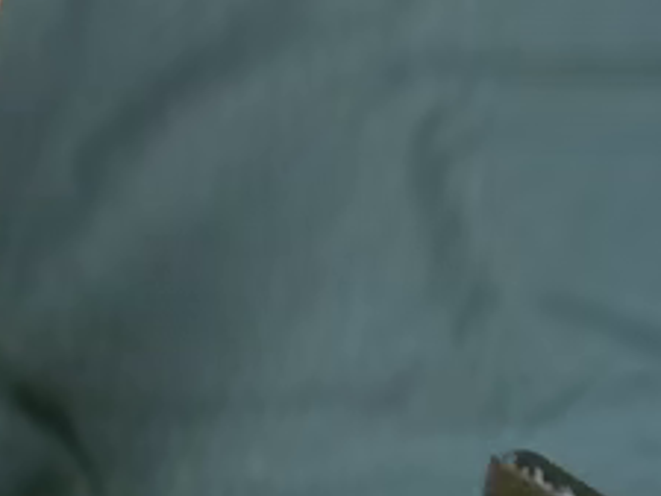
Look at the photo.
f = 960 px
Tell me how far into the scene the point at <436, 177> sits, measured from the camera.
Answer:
33 centimeters
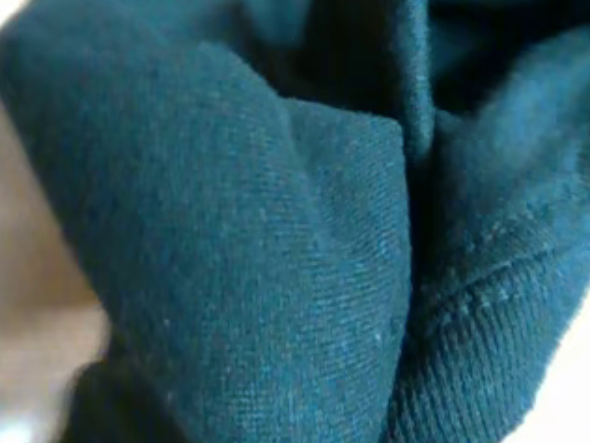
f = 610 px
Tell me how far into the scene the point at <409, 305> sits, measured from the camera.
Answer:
8 centimeters
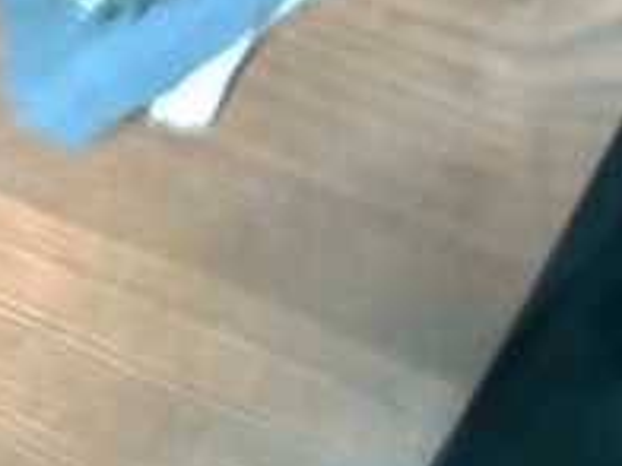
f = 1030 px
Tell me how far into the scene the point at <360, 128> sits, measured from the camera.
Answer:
31 centimeters
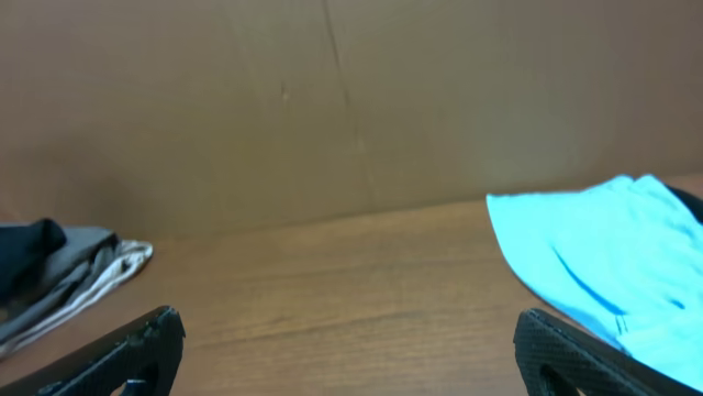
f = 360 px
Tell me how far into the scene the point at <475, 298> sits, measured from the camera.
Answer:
42 centimeters
